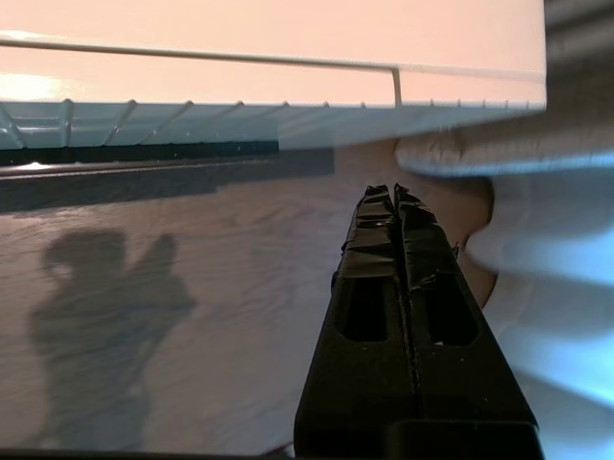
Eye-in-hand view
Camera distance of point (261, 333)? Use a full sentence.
The z-distance from the camera to point (261, 333) is 66.7 centimetres.
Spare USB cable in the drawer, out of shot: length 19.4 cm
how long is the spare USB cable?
19.4 cm
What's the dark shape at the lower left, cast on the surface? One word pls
Shadow
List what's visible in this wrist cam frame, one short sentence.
A black two-finger gripper, a white ribbed-edge panel or appliance, a greyish floor with a shadow on it, and pale folded fabric.
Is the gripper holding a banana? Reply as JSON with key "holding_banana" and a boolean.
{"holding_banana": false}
